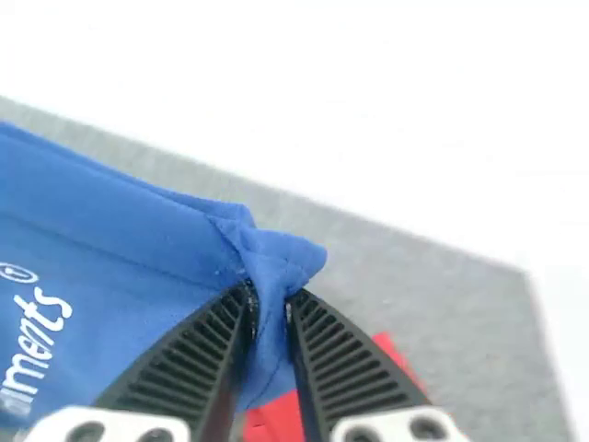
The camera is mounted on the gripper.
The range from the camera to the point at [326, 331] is 10.6 cm.
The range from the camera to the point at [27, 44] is 49.4 cm.
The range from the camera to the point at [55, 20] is 46.5 cm.
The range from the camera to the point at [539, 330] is 59.9 cm.
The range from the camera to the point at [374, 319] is 50.8 cm.
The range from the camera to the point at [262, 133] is 54.1 cm.
